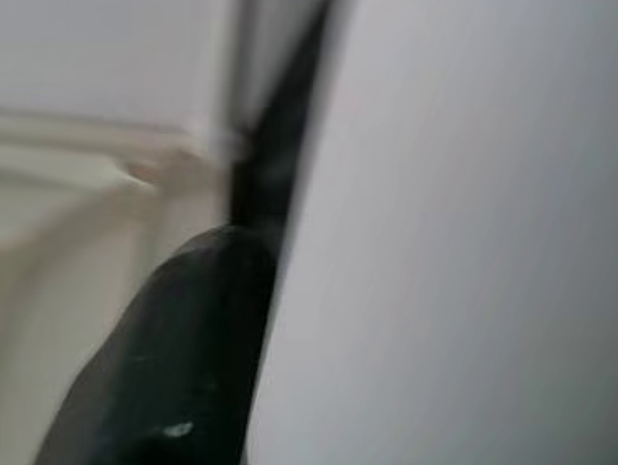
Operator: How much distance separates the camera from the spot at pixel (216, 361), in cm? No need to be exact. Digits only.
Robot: 6
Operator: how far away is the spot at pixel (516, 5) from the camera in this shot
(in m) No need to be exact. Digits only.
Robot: 0.05
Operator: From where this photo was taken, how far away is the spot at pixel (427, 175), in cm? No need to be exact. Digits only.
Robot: 5
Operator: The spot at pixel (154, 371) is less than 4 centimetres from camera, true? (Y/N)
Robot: N.
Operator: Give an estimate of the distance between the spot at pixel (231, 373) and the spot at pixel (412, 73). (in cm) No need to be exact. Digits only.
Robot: 3
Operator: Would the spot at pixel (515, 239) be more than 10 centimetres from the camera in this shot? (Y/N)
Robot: N.
